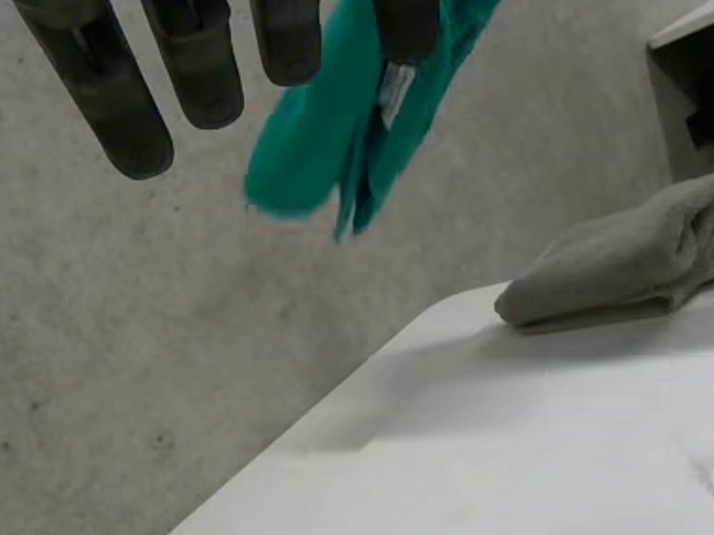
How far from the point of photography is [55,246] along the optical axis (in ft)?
2.292

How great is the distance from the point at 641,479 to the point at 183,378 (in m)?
0.484

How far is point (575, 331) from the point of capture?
653mm

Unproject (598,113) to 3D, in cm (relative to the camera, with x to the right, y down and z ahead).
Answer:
(47.6, -30.3, 144.0)

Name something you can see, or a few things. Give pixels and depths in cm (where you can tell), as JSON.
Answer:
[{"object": "teal cloth", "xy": [327, 128]}, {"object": "grey towel", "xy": [636, 261], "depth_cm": 58.7}]

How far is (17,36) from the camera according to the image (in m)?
0.720

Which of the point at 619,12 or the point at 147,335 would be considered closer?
the point at 147,335

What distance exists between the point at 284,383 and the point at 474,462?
350mm

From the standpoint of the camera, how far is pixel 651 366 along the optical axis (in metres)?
0.522

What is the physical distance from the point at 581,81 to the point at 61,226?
1.048 meters

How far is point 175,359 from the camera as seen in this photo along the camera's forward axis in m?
0.750

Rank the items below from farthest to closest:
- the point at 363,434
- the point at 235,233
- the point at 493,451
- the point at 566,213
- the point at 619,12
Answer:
1. the point at 619,12
2. the point at 566,213
3. the point at 235,233
4. the point at 363,434
5. the point at 493,451

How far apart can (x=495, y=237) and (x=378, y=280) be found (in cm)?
26.8

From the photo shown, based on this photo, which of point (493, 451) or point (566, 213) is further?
point (566, 213)

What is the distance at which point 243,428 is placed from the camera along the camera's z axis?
78.1cm

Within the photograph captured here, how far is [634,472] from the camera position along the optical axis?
1.357ft

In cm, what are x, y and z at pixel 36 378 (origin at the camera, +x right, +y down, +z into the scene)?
(-27.6, 9.7, 66.2)

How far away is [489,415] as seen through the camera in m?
0.582
